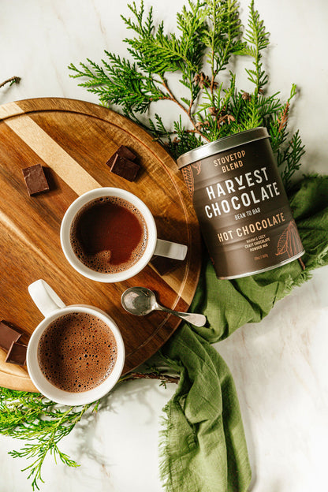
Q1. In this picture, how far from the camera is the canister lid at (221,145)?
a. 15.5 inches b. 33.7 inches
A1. a

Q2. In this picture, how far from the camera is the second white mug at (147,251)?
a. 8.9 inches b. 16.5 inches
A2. b

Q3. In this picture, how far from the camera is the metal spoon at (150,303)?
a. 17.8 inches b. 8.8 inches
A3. a

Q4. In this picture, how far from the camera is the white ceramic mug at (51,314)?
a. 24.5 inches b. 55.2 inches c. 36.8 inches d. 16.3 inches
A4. d

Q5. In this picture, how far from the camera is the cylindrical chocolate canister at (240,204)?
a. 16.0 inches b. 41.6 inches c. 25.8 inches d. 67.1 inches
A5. a

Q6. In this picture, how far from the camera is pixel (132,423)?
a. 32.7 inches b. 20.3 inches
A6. b

